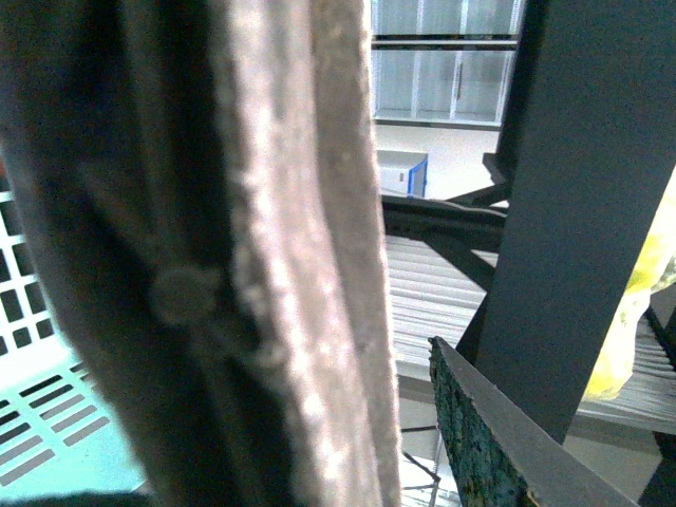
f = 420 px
Would you say pixel (59, 469) or pixel (453, 455) is farther from the camera? Answer in JSON.
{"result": "pixel (59, 469)"}
What's the distance to pixel (18, 401) from the camera position, in inches? Answer in JSON.
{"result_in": 10.0}
What's the straight distance from pixel (482, 487) over to pixel (453, 455), in inches? Answer in JSON.
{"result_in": 0.5}
What's the distance to pixel (493, 471) from the camera position, in inches? Answer in JSON.
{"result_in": 2.6}
